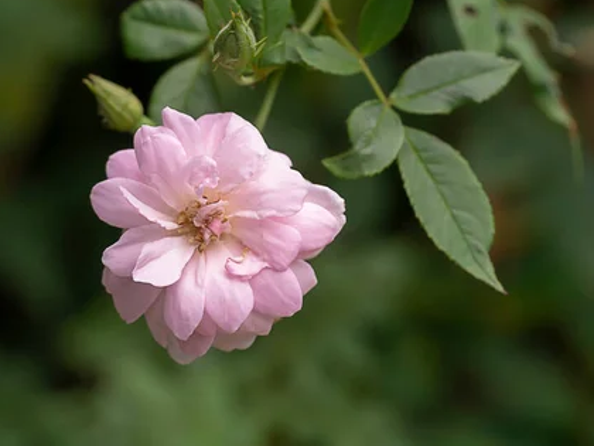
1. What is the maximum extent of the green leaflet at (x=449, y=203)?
4.0 centimetres
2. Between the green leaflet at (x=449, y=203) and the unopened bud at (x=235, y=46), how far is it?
5.7 centimetres
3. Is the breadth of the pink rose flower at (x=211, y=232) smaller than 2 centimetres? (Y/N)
N
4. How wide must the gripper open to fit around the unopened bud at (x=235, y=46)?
0.9 centimetres
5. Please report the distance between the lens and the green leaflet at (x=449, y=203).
31.5 centimetres
